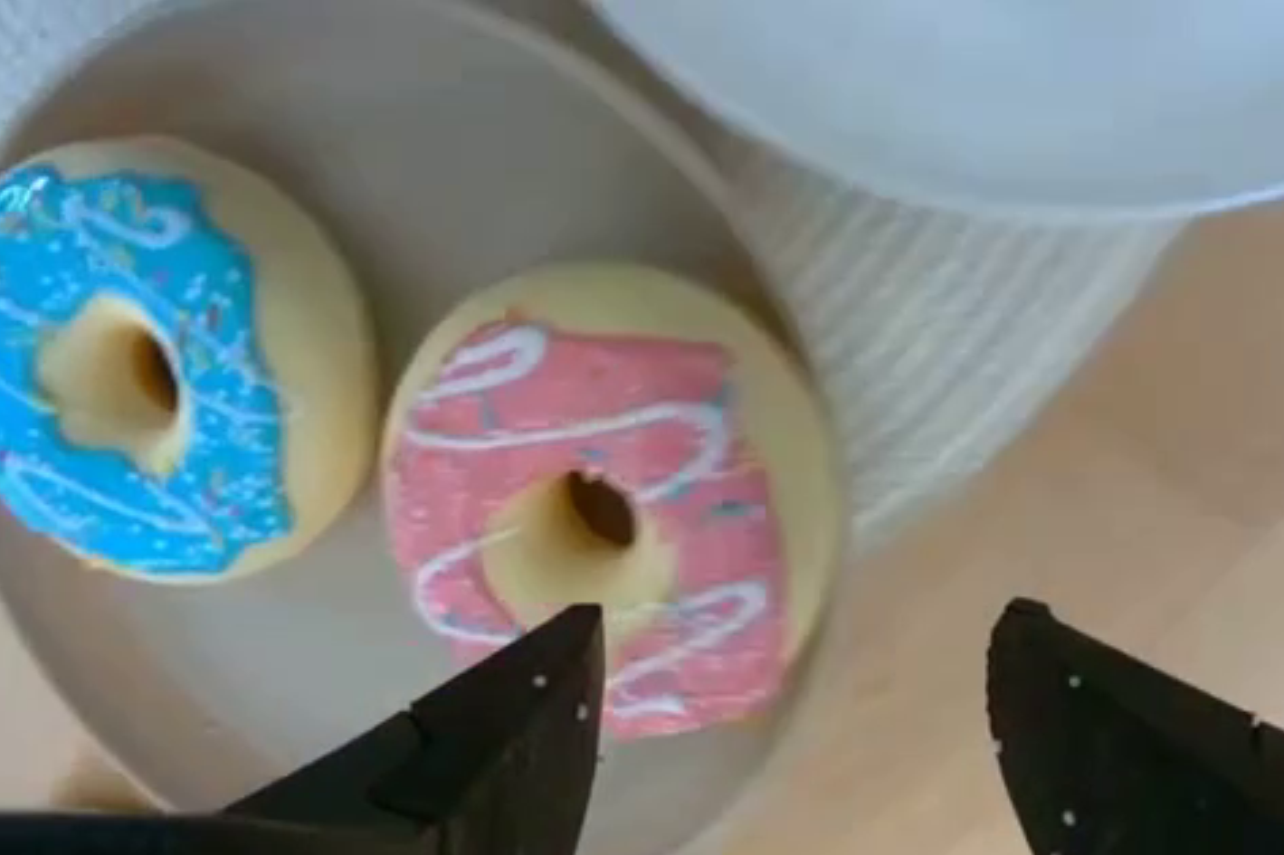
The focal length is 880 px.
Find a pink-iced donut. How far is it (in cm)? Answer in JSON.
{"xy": [609, 460], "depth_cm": 14.0}
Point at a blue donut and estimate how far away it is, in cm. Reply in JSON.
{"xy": [77, 240], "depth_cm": 14.8}
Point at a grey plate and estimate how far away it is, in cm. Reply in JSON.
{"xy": [470, 153], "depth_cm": 15.8}
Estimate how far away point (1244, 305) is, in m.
0.147
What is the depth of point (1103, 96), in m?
0.126
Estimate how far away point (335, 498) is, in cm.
16.7
